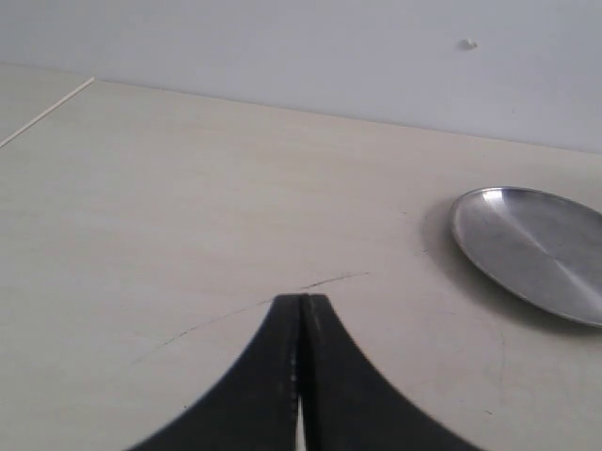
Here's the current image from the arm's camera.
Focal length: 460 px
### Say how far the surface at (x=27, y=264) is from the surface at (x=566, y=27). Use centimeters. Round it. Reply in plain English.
The surface at (x=566, y=27) lies at a distance from the surface at (x=27, y=264) of about 64 centimeters.

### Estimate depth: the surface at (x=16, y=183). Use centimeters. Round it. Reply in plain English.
The distance from the camera to the surface at (x=16, y=183) is 46 centimeters.

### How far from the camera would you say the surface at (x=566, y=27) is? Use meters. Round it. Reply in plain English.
The estimated depth of the surface at (x=566, y=27) from the camera is 0.58 meters.

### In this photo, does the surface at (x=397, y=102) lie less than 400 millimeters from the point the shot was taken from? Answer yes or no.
no

